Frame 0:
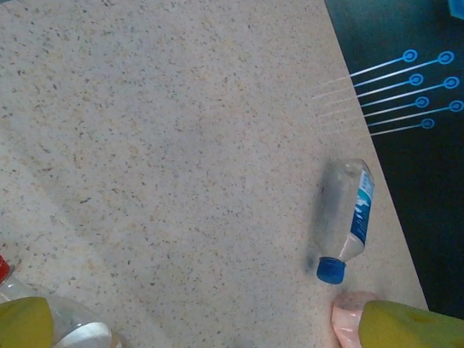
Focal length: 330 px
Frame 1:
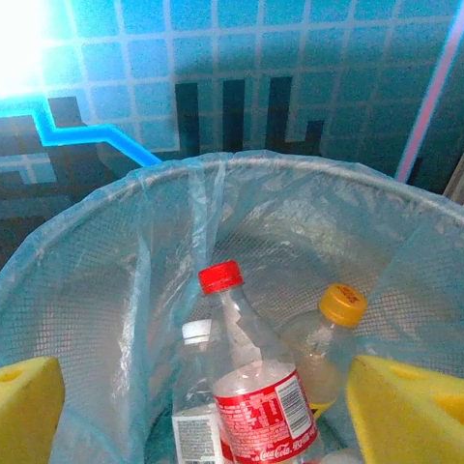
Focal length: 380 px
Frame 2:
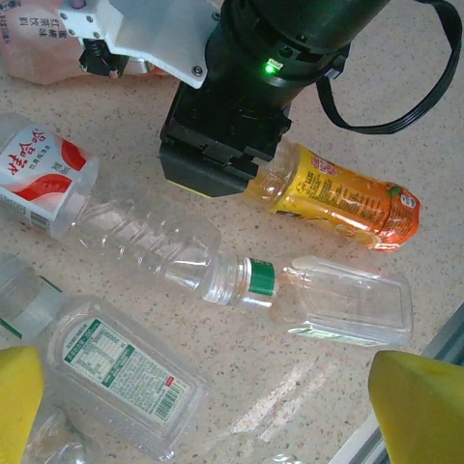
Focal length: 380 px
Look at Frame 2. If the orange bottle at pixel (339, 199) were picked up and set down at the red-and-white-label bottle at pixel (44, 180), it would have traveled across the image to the left.
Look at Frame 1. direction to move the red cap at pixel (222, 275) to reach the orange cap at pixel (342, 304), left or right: right
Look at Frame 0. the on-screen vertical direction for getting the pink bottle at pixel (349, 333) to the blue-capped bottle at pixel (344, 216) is up
